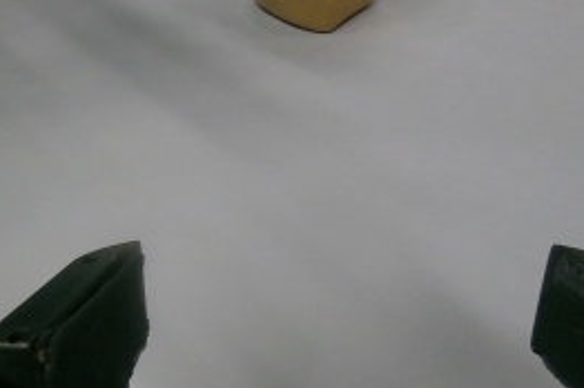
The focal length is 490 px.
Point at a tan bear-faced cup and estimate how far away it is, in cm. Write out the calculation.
Location: (313, 3)
Endpoints: (259, 5), (366, 5)
Size in the image = 366 - 259 = 107 px
True size ≈ 6.9 cm
Depth = focal length × true size / size in the image = 490 × 6.9 / 107 = 31.6 cm
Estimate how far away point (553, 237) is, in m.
0.21
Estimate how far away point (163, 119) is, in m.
0.27
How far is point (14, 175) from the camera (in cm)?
25.8
